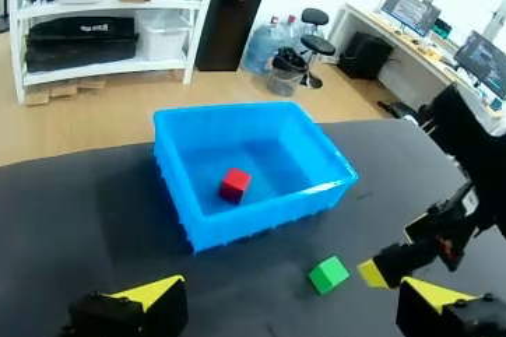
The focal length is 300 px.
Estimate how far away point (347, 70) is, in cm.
284.6
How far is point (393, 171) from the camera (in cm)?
57.4
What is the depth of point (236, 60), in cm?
202.8
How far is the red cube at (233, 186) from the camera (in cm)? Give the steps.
Actual size ≈ 4.2 cm
Endpoints: (226, 201), (241, 171)
Size in the image = √((241 − 226)² + (201 − 171)²) = 34 px
Distance = focal length × actual size ÷ size in the image = 300 × 4.2 ÷ 34 = 37.1 cm
